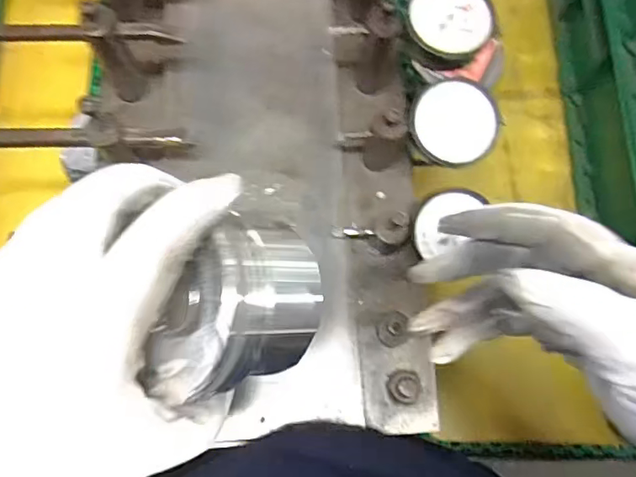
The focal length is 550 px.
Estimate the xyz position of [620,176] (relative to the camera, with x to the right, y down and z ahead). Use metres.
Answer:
(0.261, -0.054, 0.477)

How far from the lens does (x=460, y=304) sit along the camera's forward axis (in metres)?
0.262

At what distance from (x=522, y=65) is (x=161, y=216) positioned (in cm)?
50.9

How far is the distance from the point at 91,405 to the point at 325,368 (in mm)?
170

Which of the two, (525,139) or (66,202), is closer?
(66,202)

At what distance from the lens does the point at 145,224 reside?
0.192 m

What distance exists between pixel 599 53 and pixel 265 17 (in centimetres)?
31.3

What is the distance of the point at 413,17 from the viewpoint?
1.089 feet

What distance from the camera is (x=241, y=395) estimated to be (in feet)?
1.106

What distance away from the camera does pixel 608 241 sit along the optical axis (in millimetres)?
228

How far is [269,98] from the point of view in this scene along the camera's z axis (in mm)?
384

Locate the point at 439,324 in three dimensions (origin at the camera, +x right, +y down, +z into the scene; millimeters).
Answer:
(57, 40, 260)

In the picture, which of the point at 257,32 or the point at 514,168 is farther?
the point at 514,168

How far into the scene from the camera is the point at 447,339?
266 mm

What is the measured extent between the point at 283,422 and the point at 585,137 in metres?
0.410

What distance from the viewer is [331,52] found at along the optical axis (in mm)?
402

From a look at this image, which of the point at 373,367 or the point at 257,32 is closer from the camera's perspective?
the point at 373,367

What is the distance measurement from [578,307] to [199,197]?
146 millimetres

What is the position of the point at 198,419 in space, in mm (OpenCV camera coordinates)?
(-48, 72, 220)

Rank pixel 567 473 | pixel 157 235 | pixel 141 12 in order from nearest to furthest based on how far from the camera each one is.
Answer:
pixel 157 235 < pixel 141 12 < pixel 567 473

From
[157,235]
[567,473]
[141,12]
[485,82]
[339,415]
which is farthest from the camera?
[485,82]

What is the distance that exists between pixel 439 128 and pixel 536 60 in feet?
1.030

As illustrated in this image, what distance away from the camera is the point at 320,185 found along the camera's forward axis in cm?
37.3
